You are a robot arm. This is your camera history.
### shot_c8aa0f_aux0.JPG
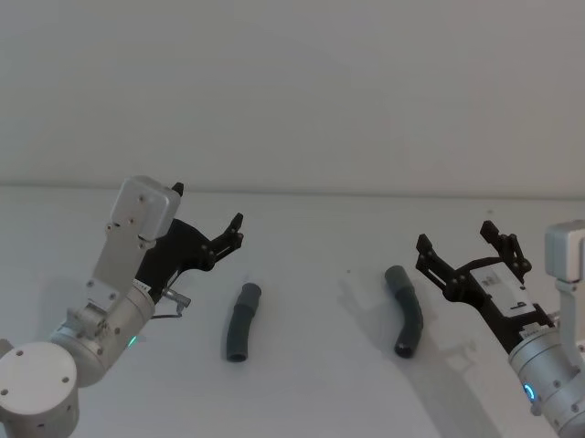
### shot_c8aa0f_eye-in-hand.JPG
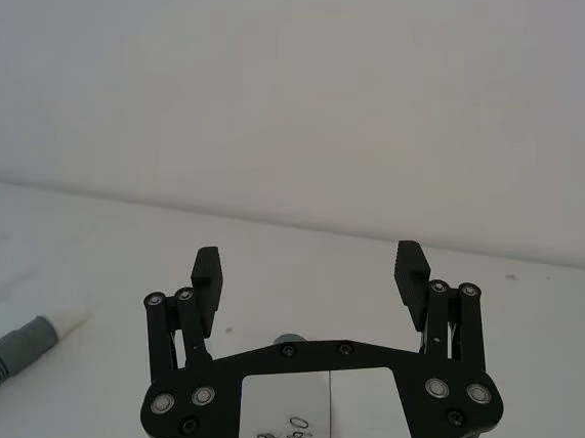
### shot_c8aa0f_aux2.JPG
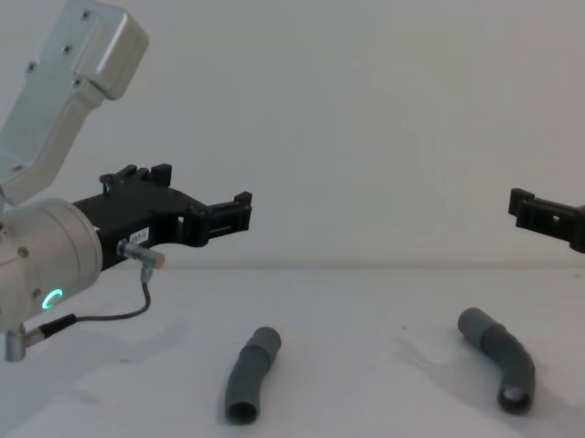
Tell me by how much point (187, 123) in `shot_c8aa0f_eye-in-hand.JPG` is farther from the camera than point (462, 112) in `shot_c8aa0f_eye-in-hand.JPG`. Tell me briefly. Roughly 72 millimetres.
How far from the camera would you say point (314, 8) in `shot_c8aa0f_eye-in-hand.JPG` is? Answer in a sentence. The depth is 381 millimetres.
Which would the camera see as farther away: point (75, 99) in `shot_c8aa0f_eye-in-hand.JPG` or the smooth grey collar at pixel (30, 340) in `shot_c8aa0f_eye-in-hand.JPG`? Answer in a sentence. It's point (75, 99) in `shot_c8aa0f_eye-in-hand.JPG`.
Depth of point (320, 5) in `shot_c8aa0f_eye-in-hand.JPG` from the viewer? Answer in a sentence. Its depth is about 378 millimetres.
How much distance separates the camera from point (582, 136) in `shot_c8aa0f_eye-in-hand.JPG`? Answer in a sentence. That's 389 millimetres.
